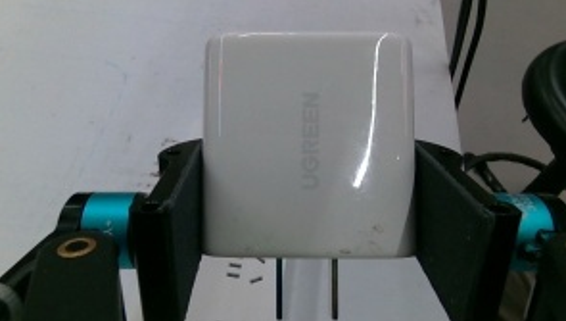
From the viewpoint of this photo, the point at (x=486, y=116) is 1.27 m away.
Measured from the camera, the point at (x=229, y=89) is 0.09 m away.
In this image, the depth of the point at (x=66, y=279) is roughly 0.06 m.
